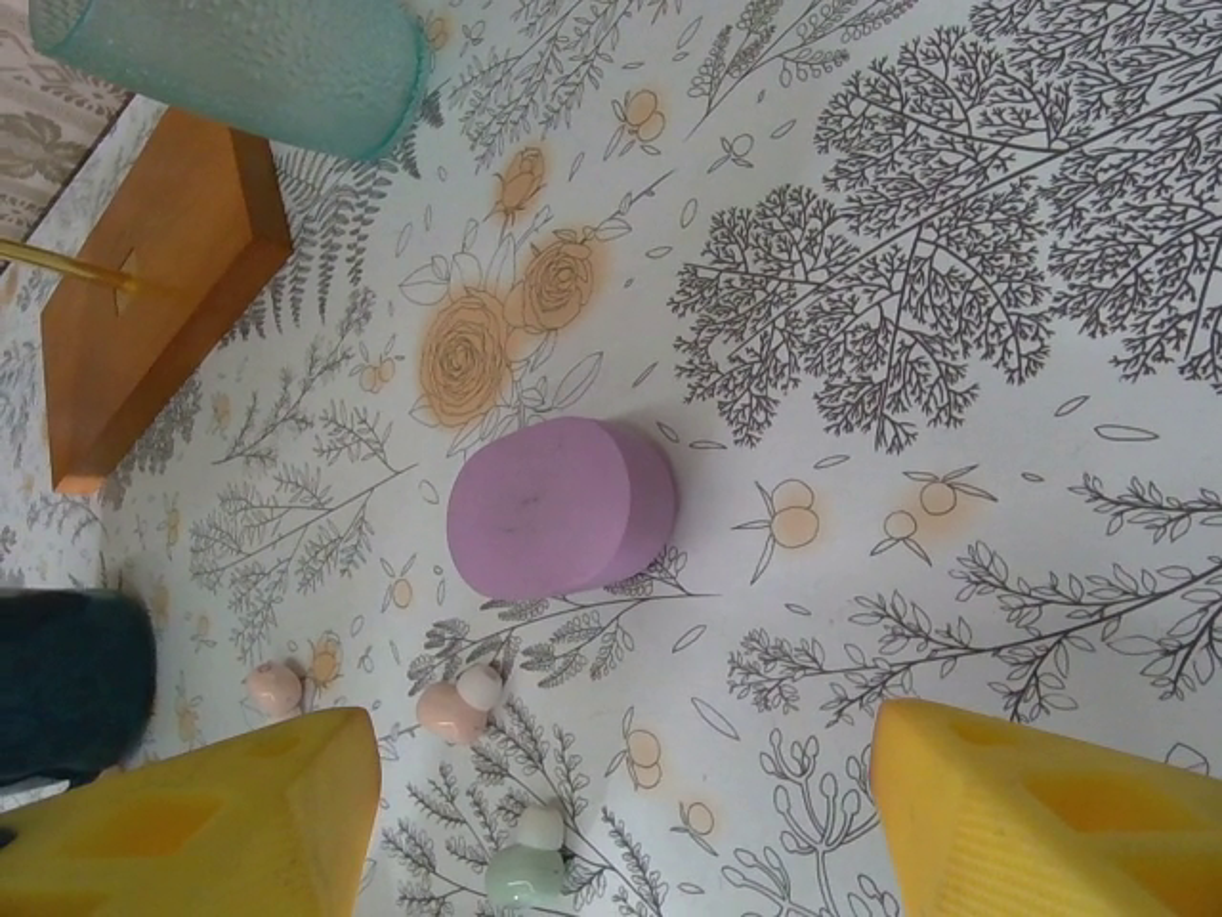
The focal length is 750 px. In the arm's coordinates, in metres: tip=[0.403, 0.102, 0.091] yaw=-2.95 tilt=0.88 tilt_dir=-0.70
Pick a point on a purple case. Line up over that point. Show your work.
Purple case: at (560, 507)
Where the gripper would land: (846, 687)
Gap right in the picture ≈ -0.052 m
Gap up in the picture ≈ 0.040 m
Picture right, in the arm's axes = (cos(yaw), sin(yaw)) = (cos(-2.95), sin(-2.95)) = (-0.982, -0.190)
Picture up, in the arm's axes = (-sin(yaw), cos(yaw)) = (0.190, -0.982)
Move = gap right × picture right + gap up × picture up = -0.052 × (-0.982, -0.190) + 0.040 × (0.190, -0.982) = (0.059, -0.029) m
Goal = tip + move = (0.403, 0.102) + (0.059, -0.029) = (0.462, 0.073) m
Distance to move = √(0.059² + (-0.029)²) = 0.066 m
Already lined up (within 0.02 m)? 0.066 ≥ 0.02, so no
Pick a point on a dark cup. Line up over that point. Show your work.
Dark cup: at (67, 679)
Where the gripper would land: (846, 687)
Gap right in the picture ≈ -0.313 m
Gap up in the picture ≈ -0.007 m
Picture right, in the arm's axes = (cos(yaw), sin(yaw)) = (cos(-2.95), sin(-2.95)) = (-0.982, -0.190)
Picture up, in the arm's axes = (-sin(yaw), cos(yaw)) = (0.190, -0.982)
Move = gap right × picture right + gap up × picture up = -0.313 × (-0.982, -0.190) + (-0.007) × (0.190, -0.982) = (0.306, 0.066) m
Goal = tip + move = (0.403, 0.102) + (0.306, 0.066) = (0.709, 0.168) m
Distance to move = √(0.306² + 0.066²) = 0.313 m
Already lined up (within 0.02 m)? 0.313 ≥ 0.02, so no
